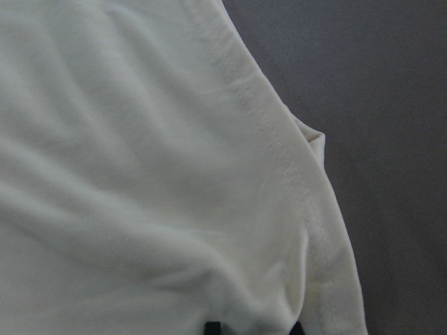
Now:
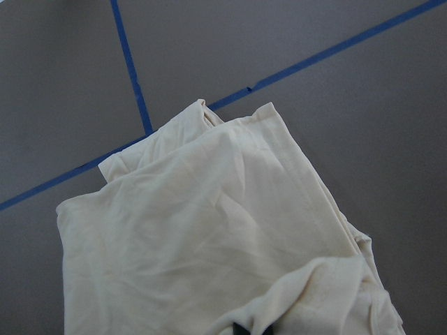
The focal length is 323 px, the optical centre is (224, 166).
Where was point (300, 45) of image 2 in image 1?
out of view
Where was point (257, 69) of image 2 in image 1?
out of view
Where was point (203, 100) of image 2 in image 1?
out of view
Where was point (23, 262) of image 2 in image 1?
out of view
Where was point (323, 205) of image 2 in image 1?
[251, 91]
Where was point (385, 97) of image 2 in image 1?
out of view
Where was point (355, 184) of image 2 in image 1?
[303, 65]
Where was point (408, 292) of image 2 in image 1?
[367, 221]
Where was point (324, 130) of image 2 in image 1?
out of view
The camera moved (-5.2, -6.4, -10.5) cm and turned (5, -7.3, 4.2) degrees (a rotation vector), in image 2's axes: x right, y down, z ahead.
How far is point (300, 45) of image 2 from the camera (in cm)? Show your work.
In image 1: out of view, so can't triangulate
Depth by eye ≈ 36.1 cm
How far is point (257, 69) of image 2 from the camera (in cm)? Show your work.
In image 1: out of view, so can't triangulate
Depth by eye ≈ 36.6 cm
